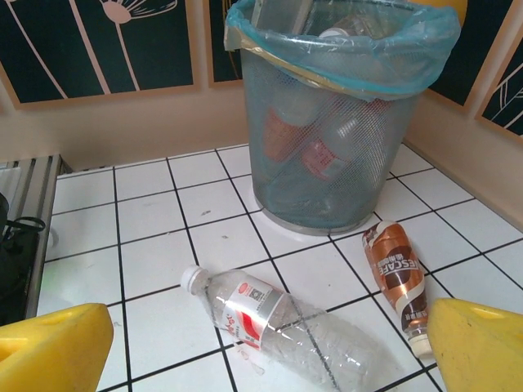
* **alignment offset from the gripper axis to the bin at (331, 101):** 70 mm to the right, 14 mm up
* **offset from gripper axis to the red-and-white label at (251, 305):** 13 mm to the left, 175 mm down
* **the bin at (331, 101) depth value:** 337 mm
